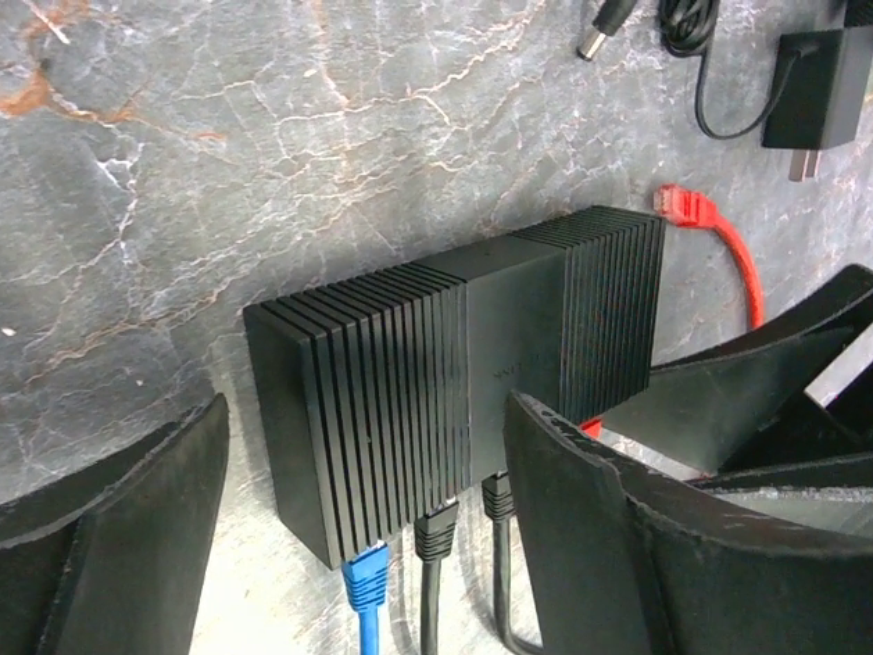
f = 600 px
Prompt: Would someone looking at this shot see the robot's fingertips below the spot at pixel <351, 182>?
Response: Yes.

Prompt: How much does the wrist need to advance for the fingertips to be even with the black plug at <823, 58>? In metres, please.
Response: 0.164 m in the pointing direction.

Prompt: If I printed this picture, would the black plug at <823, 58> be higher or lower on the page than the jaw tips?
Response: In the picture, the black plug at <823, 58> appears higher than the jaw tips.

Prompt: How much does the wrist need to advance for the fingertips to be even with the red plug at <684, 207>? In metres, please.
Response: 0.112 m in the pointing direction.

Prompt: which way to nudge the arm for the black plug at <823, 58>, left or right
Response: Right, that's it.

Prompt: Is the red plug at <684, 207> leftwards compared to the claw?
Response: no

